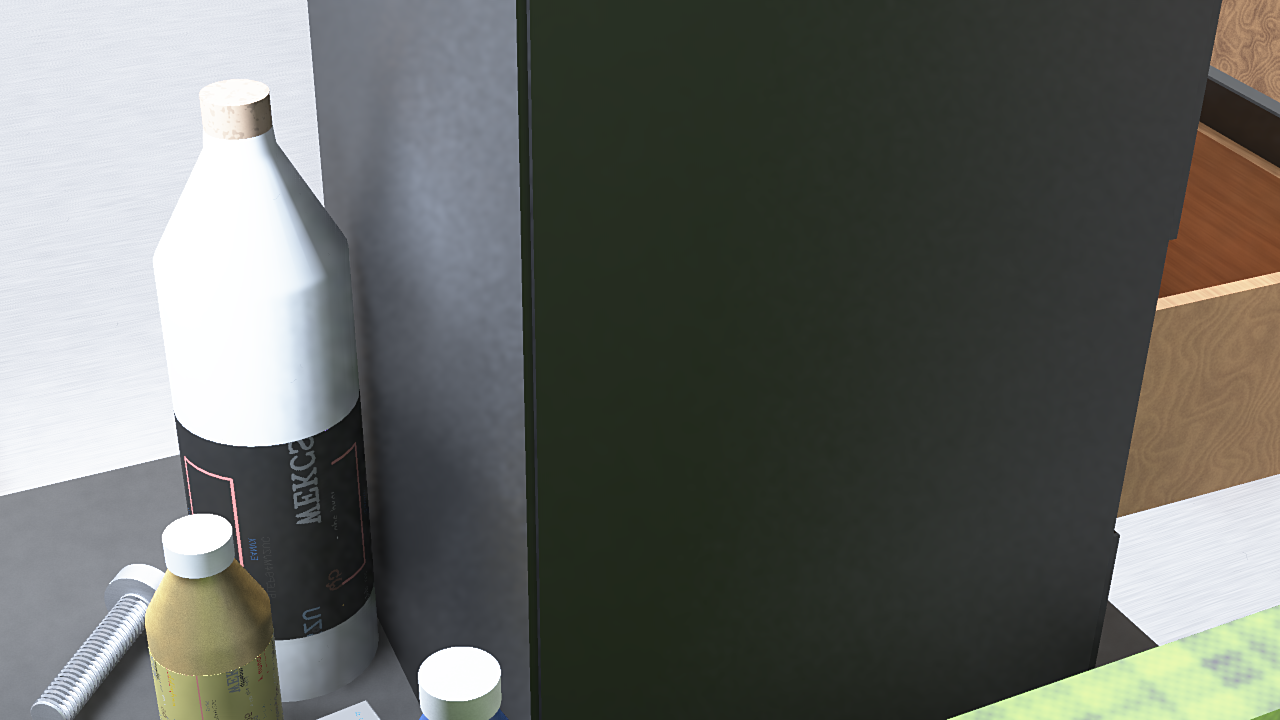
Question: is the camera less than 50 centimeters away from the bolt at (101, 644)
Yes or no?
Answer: No

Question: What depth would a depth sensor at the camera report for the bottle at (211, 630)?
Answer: 78.6 centimeters.

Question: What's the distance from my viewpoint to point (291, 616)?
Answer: The depth is 87.7 centimeters.

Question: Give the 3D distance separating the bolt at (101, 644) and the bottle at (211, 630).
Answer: About 14.1 centimeters apart.

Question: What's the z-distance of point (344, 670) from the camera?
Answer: Looks like 91.0 centimeters.

